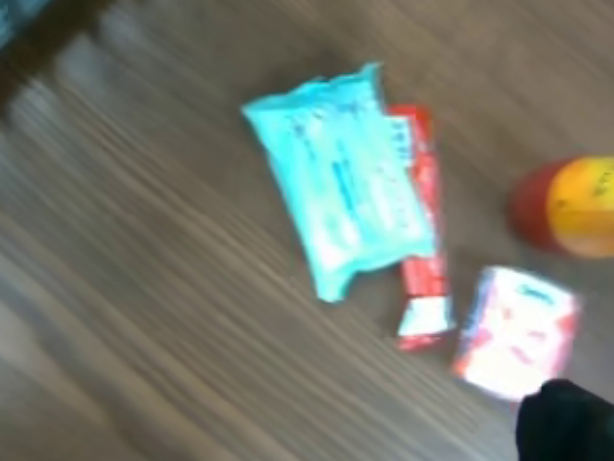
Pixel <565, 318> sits 41.4 centimetres from the camera.
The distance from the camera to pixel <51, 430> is 35.9 centimetres.
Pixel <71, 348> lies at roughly 36.1 centimetres from the camera.
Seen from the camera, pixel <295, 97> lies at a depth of 37.6 centimetres.
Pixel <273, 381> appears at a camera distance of 39.4 centimetres.
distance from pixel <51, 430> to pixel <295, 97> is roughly 24.1 centimetres
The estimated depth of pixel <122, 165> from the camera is 36.8 centimetres.
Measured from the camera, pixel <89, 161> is 36.3 centimetres away.
